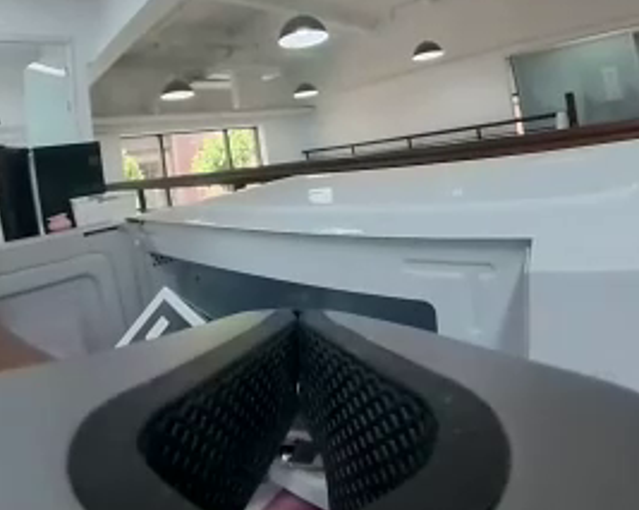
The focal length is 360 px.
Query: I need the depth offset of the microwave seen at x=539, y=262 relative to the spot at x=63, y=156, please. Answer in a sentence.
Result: Depth difference is -140 centimeters.
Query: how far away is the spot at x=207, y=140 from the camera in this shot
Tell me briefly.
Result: Roughly 525 centimeters.
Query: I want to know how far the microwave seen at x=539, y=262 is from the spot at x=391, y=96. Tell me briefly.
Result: Approximately 588 centimeters.
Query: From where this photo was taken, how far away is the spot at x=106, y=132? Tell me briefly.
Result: 441 centimeters from the camera.
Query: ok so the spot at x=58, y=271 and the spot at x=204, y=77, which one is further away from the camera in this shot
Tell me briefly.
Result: Farther: the spot at x=204, y=77
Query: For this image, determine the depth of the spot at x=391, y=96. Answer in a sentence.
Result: That's 534 centimeters.
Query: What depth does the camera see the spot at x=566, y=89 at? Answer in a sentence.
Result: That's 450 centimeters.
